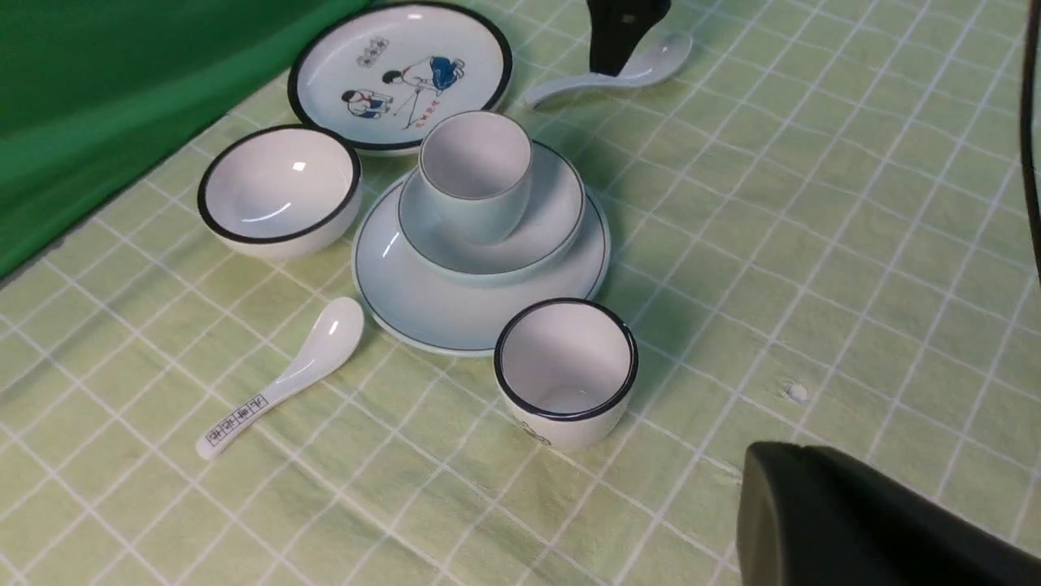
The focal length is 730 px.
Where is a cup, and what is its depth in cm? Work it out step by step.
Pixel: (475, 149)
Endpoints: (469, 240), (479, 110)
Span in pixels = √((479 - 469)² + (240 - 110)²) = 130 px
Physical span ≈ 8.5 cm
Distance = focal length · physical span / span in pixels = 730 · 8.5 / 130 = 47.7 cm
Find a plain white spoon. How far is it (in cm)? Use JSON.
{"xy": [334, 336], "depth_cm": 48.0}
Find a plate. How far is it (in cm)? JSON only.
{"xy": [407, 66], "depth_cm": 65.1}
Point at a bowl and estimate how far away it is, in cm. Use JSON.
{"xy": [280, 200], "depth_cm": 54.6}
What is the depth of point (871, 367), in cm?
46.1
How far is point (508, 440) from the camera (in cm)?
44.6
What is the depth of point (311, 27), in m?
0.673
